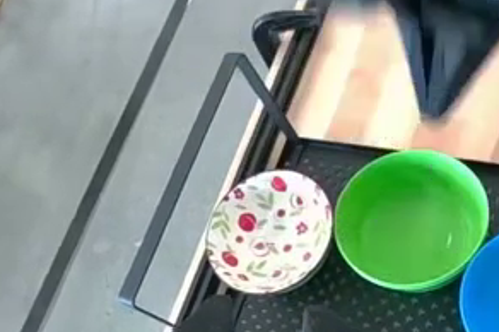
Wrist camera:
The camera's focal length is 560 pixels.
### I'm curious how wide the floral mini bowl at [269, 228] is. In metres, please. Return JSON.
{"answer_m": 0.115}

### Jaw opening for the green bowl at [412, 211] (metres)? Return JSON.
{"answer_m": 0.118}

### So how far away from us is the floral mini bowl at [269, 228] in this picture (metres)? Return JSON.
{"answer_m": 0.541}

